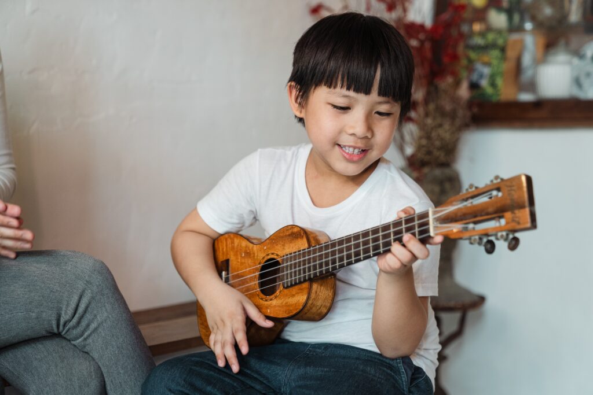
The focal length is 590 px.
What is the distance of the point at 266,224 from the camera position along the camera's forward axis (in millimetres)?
1357

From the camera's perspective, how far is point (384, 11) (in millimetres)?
2182

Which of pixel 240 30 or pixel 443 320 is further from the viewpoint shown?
pixel 443 320

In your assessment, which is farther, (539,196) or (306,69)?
(539,196)

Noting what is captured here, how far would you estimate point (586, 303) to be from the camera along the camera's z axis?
1.72 m

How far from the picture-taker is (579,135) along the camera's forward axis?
1734 millimetres

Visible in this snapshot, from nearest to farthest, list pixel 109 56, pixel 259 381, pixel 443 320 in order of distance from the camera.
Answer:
pixel 259 381
pixel 109 56
pixel 443 320

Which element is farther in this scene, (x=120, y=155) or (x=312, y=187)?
(x=120, y=155)

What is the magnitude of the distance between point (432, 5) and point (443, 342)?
1.27 meters

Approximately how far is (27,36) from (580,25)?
1.57m

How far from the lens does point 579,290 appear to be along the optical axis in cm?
175

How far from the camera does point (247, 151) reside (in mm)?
1976

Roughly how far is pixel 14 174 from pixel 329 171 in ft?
2.35

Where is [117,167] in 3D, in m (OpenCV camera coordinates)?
(-0.52, -0.09, 1.73)

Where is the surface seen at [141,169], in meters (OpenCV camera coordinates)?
(-0.47, -0.09, 1.77)

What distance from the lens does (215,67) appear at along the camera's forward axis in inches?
73.3

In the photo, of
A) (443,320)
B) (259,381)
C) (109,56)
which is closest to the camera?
(259,381)

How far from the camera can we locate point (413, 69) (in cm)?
118

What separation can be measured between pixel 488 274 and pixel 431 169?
44 cm

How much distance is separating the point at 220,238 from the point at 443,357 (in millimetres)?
1057

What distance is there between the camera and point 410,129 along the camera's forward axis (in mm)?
2209

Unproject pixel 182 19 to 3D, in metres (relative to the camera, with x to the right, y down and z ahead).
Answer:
(-0.34, -0.54, 1.78)

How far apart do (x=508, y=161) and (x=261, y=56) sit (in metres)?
0.91
